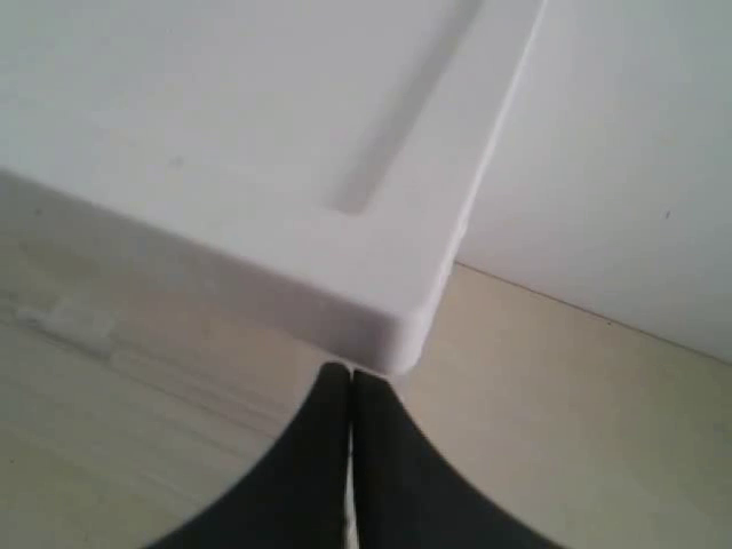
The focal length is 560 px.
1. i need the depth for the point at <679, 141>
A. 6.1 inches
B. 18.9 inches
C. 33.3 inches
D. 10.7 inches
D
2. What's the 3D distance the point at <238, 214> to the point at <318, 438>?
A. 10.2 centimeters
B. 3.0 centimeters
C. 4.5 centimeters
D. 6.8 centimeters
C
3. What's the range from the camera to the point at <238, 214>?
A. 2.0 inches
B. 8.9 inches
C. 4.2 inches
C
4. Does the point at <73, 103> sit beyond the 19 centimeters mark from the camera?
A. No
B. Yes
A
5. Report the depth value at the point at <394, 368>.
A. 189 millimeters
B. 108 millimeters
B
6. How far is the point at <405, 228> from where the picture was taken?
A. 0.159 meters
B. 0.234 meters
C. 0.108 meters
C
